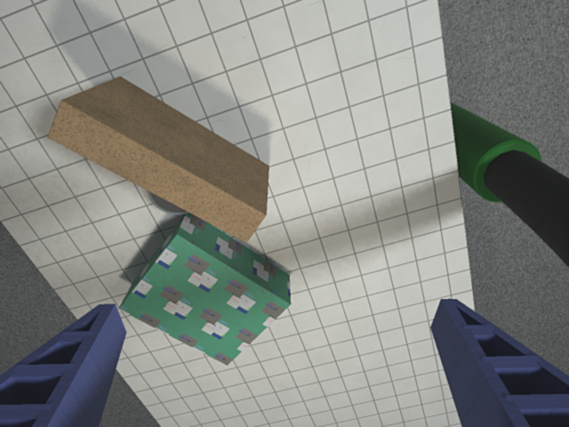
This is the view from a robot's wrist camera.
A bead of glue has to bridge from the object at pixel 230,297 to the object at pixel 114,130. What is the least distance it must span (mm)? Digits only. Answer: 80
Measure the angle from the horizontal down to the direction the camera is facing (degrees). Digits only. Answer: 62
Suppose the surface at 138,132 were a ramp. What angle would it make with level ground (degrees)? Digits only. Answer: 90
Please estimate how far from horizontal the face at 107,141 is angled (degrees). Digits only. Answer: 0
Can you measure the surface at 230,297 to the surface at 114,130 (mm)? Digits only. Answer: 282
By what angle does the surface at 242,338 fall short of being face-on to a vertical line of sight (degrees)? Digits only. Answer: 0
